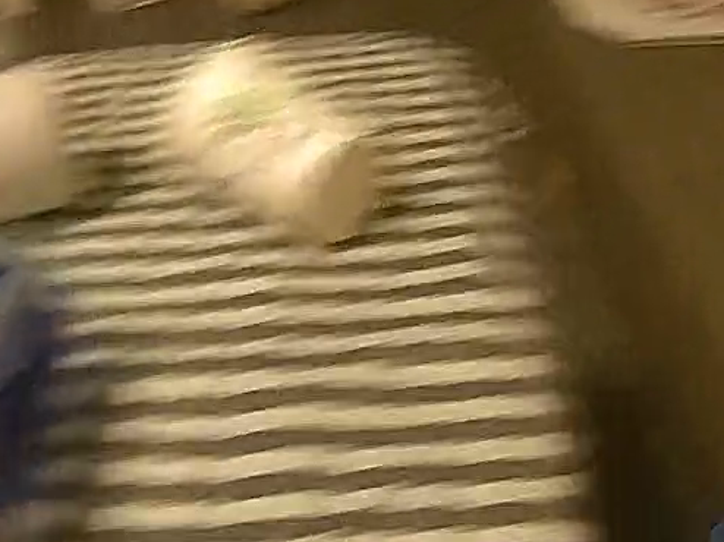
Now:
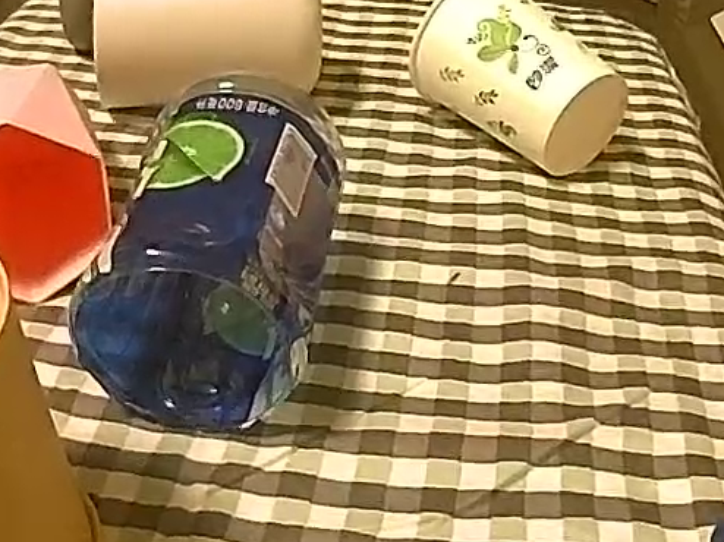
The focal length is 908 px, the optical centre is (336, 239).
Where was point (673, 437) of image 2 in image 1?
[420, 536]
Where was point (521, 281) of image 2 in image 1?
[267, 383]
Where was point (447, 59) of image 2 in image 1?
[190, 146]
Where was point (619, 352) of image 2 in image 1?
[368, 446]
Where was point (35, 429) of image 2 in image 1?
out of view
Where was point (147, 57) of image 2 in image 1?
out of view
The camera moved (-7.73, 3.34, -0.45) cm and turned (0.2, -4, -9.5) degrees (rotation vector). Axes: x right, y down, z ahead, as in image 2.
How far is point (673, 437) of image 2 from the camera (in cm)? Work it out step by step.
In image 1: (420, 536)
Lens distortion: too large to triangulate
Depth by eye: about 26.3 cm
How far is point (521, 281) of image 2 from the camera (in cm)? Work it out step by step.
In image 1: (267, 383)
Lens distortion: small
With the camera's turn undone = (267, 383) rotated by (-0.2, 4, 9.5) degrees = (307, 378)
Shift in x = 307 - 521 = -214 px
Pixels from centre = 307 - 336 = -29 px
Depth = (focal length * move right - pixels from centre * move ahead) / shift = (908 * (-7.73) - (-29) * (-0.45)) / (-214) = (-7018.84 - 13.05) / (-214) = -7031.89 / (-214) = 32.9 cm
